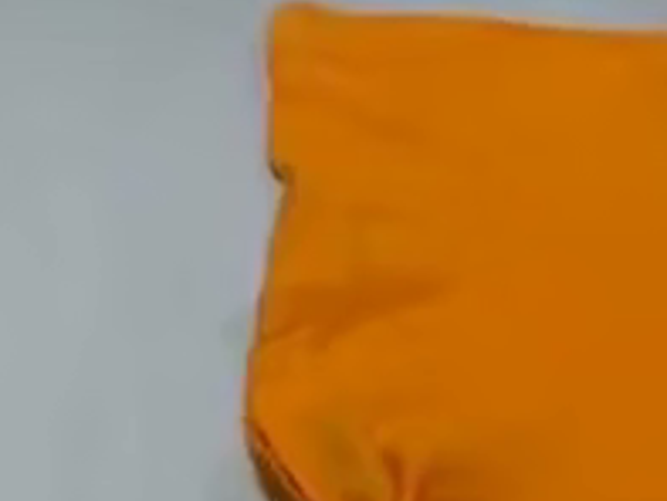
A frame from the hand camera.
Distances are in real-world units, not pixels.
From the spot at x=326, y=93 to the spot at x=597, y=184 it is 12.8 cm.
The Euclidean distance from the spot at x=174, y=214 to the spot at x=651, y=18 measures 36.2 cm.
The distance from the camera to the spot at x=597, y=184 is 44.8 cm.
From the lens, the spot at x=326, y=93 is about 49.9 cm away.
